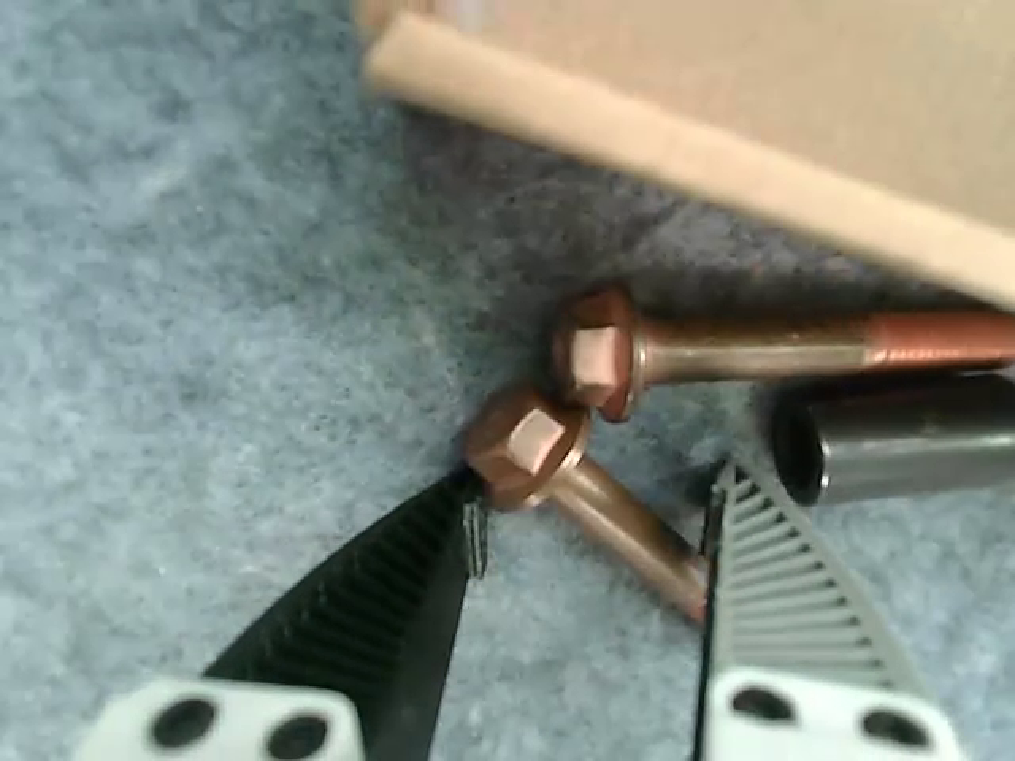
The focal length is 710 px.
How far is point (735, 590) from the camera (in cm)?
9.4
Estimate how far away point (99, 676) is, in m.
0.124
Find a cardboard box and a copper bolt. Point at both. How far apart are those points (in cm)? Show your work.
Cardboard box: pixel (850, 122), depth ≈ 10.8 cm
Copper bolt: pixel (524, 443), depth ≈ 10.9 cm
Offset across the image ≈ 6.9 cm
Depth offset = 10.9 - 10.8 = 0.1 cm
Straight-line distance = sqrt(offset across the image^2 + depth offset^2) = sqrt(6.9^2 + 0.1^2) = 6.9 cm
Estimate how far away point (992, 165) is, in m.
0.112
